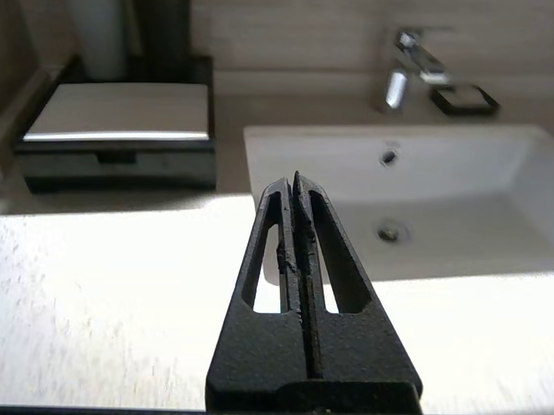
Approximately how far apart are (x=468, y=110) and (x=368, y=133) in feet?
0.64

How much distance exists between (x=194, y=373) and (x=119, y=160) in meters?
0.25

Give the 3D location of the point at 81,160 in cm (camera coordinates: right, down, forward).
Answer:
(-21.6, -5.2, 42.5)

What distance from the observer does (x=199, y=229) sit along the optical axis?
42.5 centimetres

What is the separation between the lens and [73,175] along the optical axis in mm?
437

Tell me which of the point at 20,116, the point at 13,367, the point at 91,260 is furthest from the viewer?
the point at 20,116

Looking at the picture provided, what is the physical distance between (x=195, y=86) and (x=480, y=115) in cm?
48.7

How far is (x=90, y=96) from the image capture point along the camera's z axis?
1.627 ft

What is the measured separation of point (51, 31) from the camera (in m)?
0.59

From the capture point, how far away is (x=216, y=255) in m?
0.40

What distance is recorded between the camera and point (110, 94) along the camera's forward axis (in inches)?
19.92

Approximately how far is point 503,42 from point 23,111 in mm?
774

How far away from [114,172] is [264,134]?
0.25m

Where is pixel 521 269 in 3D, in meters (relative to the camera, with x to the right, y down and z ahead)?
(0.362, 0.093, 0.597)

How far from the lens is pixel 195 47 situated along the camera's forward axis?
0.65 m

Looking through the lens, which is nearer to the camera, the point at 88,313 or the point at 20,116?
the point at 88,313

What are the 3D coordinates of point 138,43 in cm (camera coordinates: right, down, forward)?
(-20.7, -24.5, 58.4)

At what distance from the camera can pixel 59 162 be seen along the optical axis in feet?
1.39

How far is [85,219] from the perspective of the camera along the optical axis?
424 mm

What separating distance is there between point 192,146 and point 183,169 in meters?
0.03

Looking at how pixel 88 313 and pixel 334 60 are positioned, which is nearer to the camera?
pixel 88 313

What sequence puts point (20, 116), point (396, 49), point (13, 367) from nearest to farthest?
1. point (13, 367)
2. point (20, 116)
3. point (396, 49)

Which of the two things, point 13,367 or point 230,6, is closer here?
point 13,367
